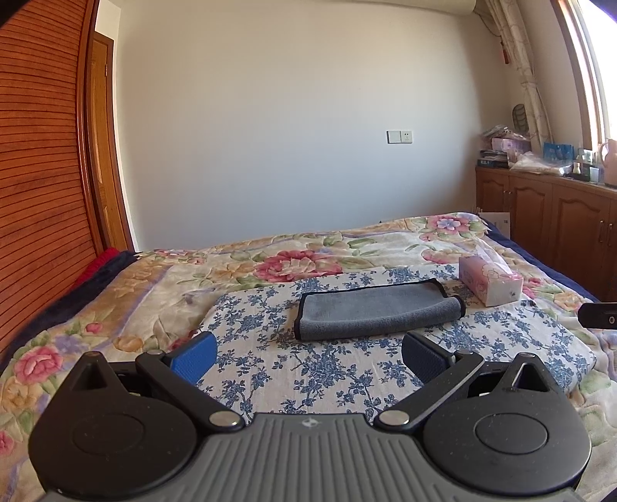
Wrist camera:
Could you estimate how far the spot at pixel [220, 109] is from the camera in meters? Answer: 1.55 m.
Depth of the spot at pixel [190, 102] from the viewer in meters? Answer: 1.51 m.
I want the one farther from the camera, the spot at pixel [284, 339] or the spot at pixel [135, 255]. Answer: The spot at pixel [135, 255].
